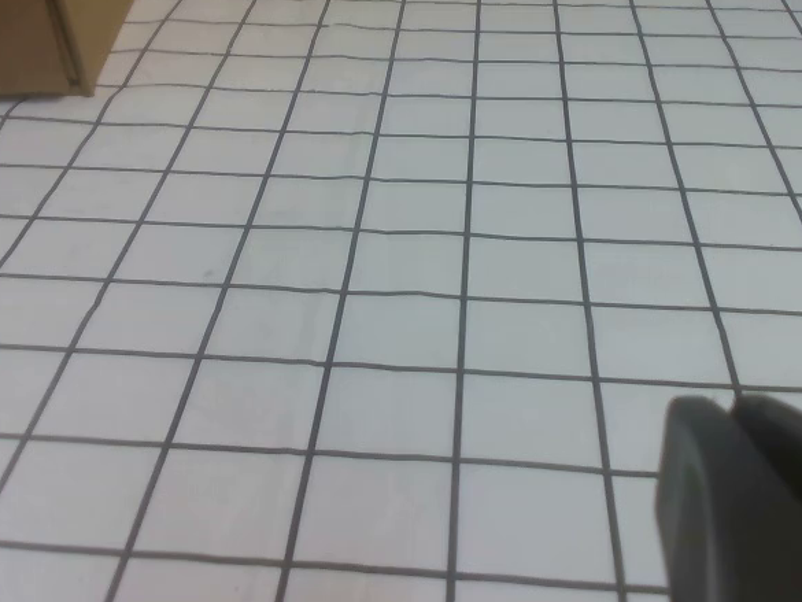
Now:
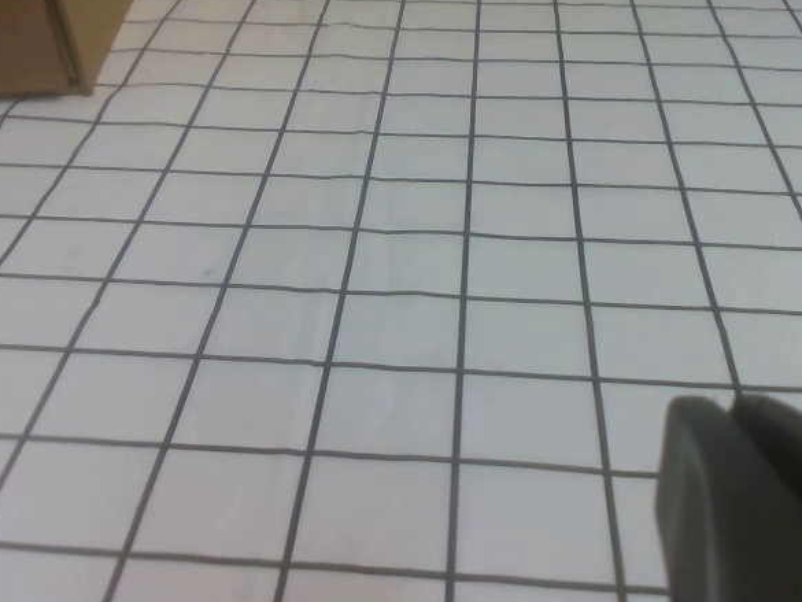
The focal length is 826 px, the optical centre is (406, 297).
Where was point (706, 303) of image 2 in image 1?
[706, 304]
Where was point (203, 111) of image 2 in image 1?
[204, 112]
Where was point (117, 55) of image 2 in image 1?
[117, 56]
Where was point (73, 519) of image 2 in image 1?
[75, 518]
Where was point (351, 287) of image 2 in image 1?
[352, 287]
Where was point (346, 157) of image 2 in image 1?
[346, 157]
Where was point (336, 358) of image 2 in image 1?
[337, 358]
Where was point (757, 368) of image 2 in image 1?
[757, 368]
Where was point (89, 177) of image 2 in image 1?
[90, 178]
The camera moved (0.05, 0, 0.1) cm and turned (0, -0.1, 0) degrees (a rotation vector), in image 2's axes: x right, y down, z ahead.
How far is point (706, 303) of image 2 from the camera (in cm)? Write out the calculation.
Match in image 1: (706, 304)
Lens distortion: small
With the camera's turn undone = (706, 304) rotated by (0, 0.1, 0) degrees = (708, 304)
Disparity in x = 708 - 706 = 2 px, too small to triangulate
Depth by eye: about 30.9 cm
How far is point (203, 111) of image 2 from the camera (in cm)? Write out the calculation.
Match in image 1: (204, 112)
Lens distortion: small
With the camera's turn undone = (204, 112) rotated by (0, 0.1, 0) degrees = (206, 112)
Disparity in x = 206 - 203 = 3 px, too small to triangulate
Depth by eye: about 42.2 cm
